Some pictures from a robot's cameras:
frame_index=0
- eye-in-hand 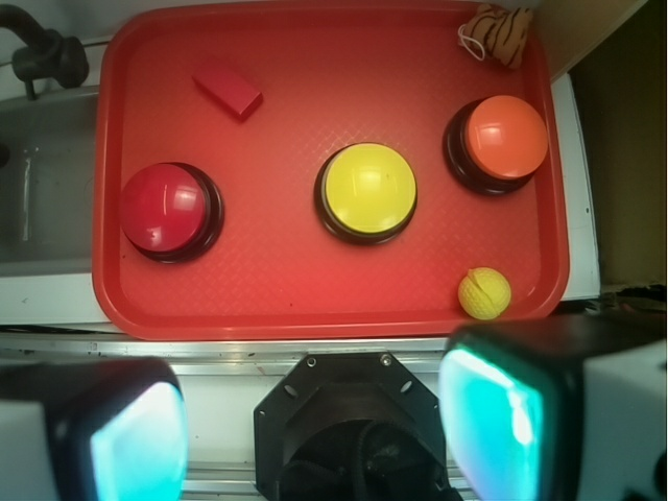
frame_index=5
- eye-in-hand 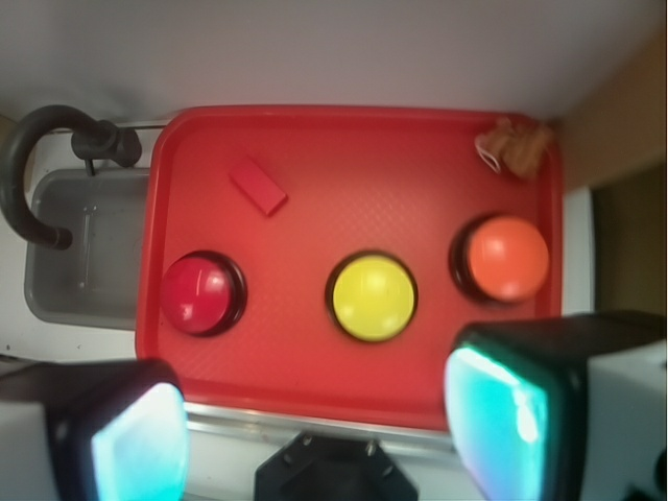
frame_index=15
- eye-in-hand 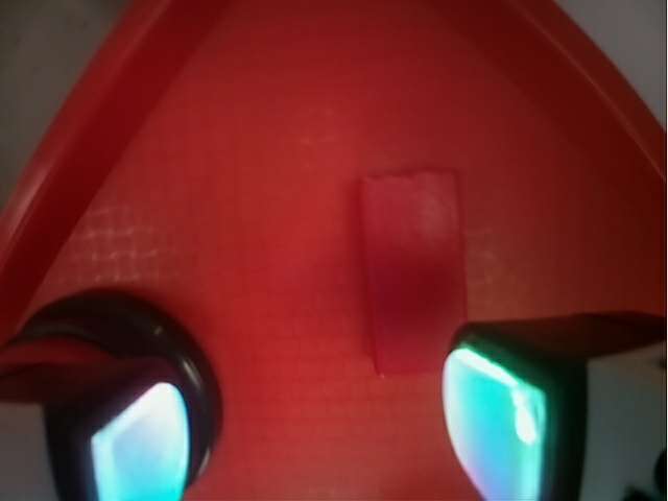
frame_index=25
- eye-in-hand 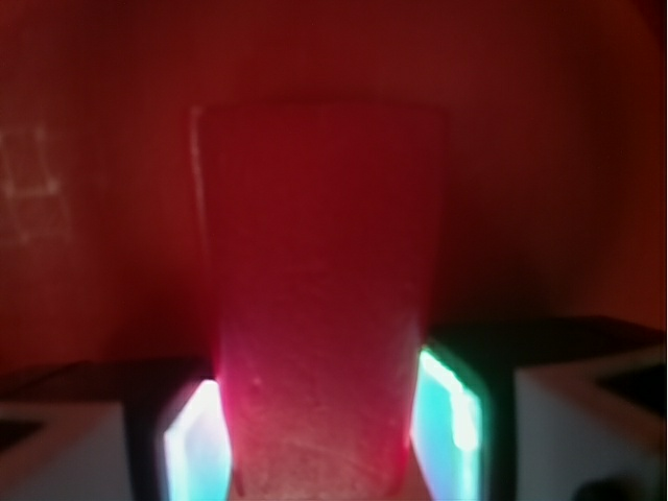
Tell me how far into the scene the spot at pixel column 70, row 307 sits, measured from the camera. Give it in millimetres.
Close to 67 mm.
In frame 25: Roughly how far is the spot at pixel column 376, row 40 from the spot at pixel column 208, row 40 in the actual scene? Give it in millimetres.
Somewhere around 30 mm.
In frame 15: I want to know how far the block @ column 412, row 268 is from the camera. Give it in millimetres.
102 mm.
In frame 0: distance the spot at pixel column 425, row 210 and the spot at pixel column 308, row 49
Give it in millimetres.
My estimate is 182 mm.
